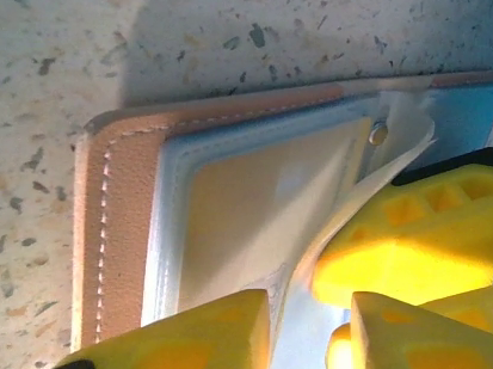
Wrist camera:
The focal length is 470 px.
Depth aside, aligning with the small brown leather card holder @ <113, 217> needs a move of 0.03 m to the left and 0.03 m up.
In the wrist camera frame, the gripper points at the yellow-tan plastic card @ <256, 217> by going up.
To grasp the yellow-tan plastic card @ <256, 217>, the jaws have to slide left.
